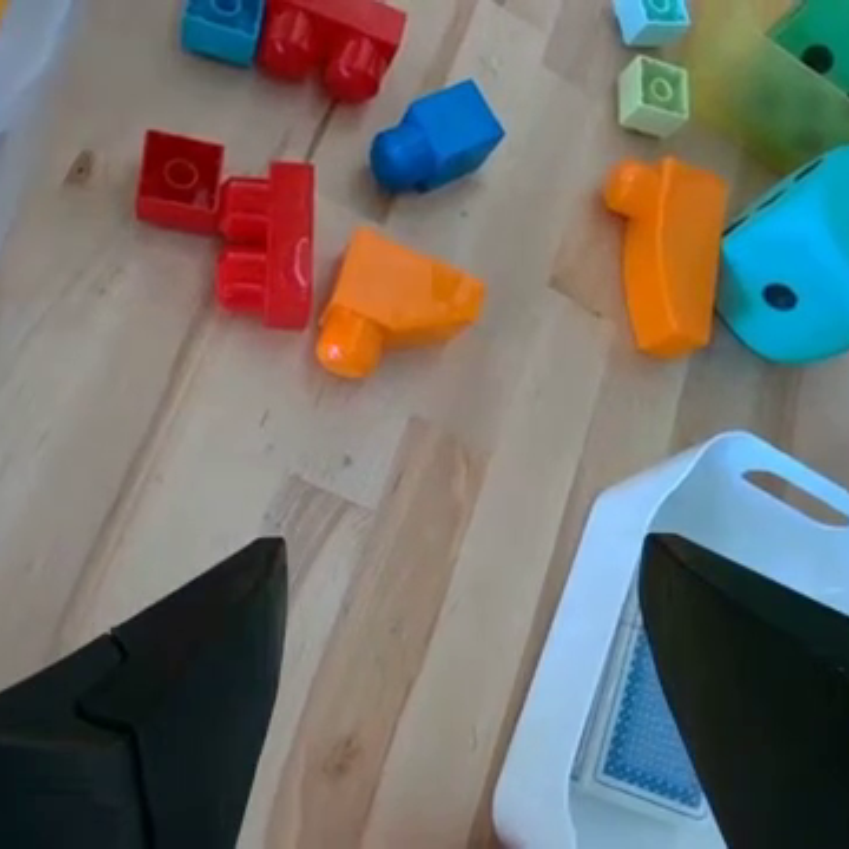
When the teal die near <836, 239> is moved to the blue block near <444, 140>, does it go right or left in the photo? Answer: Left.
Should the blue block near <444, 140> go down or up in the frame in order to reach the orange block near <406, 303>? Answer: Down.
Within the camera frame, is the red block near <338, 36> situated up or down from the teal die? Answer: Up.
